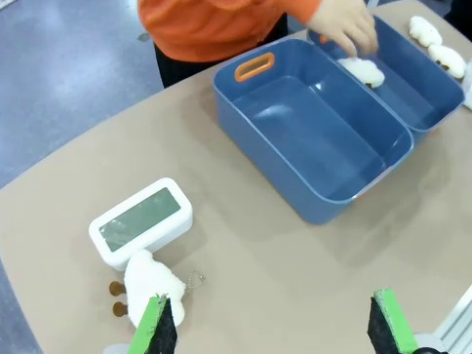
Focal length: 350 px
Q1. Move the plush toy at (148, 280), not the camera: which way, horizontally, gets it centred in the image?
A1. Right.

Q2. If someone slid the plush toy over to the blue basket at (310, 127), would it travel up or down in the frame?
A2. Up.

Q3. Is it left or right that the blue basket at (310, 127) needs to move in order to be horizontally centred in the image?
A3. Left.

